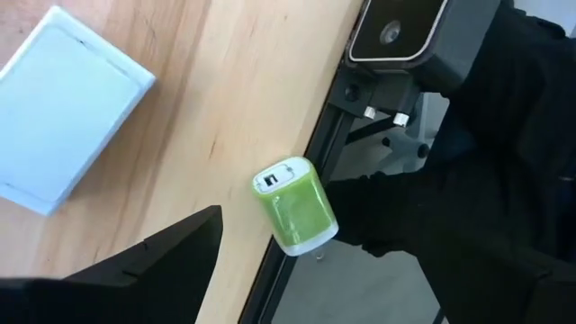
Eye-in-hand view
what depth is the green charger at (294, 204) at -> approximately 12.2 cm
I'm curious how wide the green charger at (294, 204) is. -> approximately 2.6 cm
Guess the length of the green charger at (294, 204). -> approximately 4.1 cm
